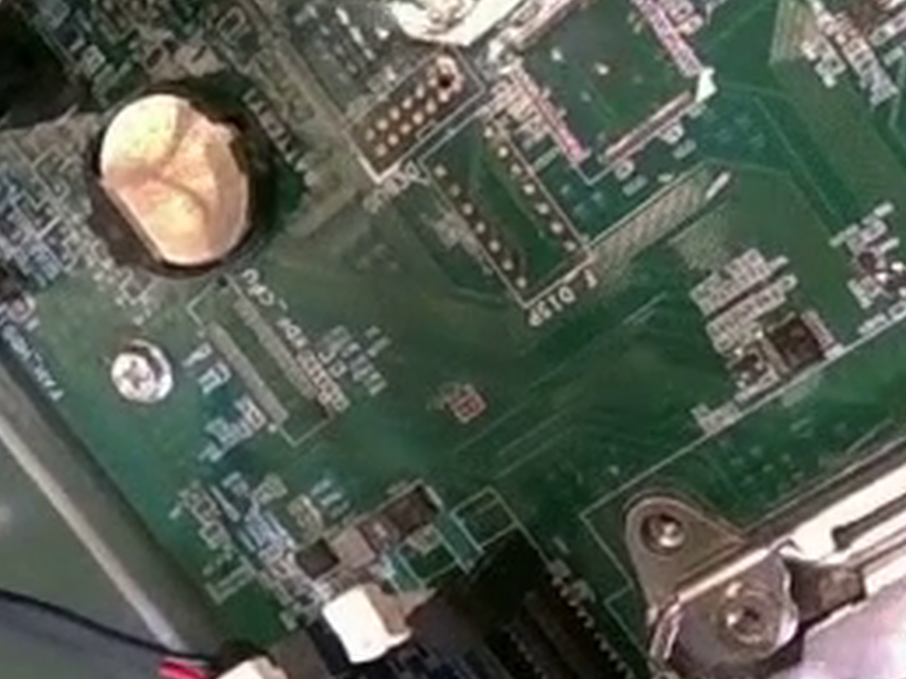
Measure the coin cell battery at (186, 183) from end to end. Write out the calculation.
Physical size ≈ 2.1 cm
Endpoints: (126, 103), (235, 249)
Apparent size = √((235 - 126)² + (249 - 103)²) = 182 px
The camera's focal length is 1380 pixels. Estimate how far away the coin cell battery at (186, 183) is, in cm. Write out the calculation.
Distance = focal length · physical size / apparent size = 1380 · 2.1 / 182 = 15.9 cm
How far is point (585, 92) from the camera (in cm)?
14.7
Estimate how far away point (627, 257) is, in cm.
15.3
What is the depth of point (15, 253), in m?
0.178
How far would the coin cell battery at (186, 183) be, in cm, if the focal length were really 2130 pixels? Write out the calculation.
Distance = focal length · physical size / apparent size = 2130 · 2.1 / 182 = 24.6 cm
